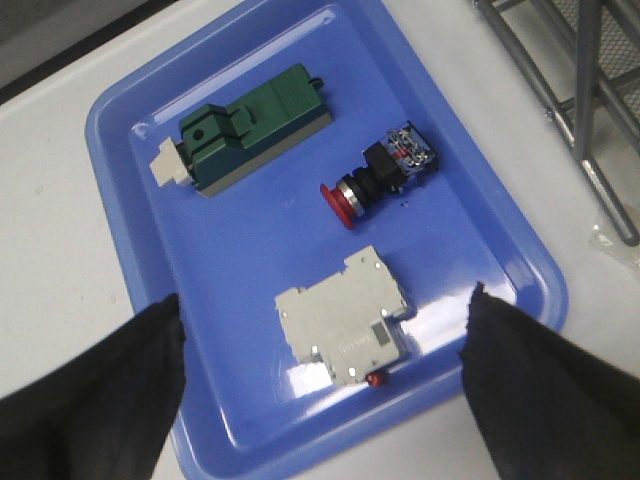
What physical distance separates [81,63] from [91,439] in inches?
19.33

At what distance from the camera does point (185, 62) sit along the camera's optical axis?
41.0 centimetres

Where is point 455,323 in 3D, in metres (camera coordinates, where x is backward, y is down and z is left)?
(-0.312, 0.067, -0.085)

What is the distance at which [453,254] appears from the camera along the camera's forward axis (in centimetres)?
32.3

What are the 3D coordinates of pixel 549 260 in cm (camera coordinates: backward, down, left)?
(-27.9, 2.4, -12.9)

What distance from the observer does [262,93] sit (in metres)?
0.369

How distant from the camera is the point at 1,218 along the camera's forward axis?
0.464m

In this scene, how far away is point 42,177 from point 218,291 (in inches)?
8.82

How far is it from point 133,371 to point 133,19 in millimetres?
470

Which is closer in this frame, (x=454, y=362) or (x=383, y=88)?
(x=454, y=362)

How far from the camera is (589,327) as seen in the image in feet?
0.961

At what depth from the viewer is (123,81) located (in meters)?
0.416

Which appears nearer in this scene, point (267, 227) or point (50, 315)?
point (267, 227)

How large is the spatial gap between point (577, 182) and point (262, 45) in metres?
0.267

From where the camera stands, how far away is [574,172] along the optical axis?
319mm

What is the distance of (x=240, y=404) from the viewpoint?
1.116 feet

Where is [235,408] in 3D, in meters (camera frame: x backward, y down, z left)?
(-0.340, 0.131, 0.059)

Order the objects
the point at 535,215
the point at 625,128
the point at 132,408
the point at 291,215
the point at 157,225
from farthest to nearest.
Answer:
the point at 157,225 → the point at 291,215 → the point at 535,215 → the point at 625,128 → the point at 132,408

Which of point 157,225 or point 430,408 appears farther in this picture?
point 157,225

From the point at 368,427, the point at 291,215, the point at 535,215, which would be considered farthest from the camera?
the point at 291,215

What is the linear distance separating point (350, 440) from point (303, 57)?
0.287 m

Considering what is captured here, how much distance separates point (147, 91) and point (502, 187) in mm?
297

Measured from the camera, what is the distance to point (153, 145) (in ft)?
1.396
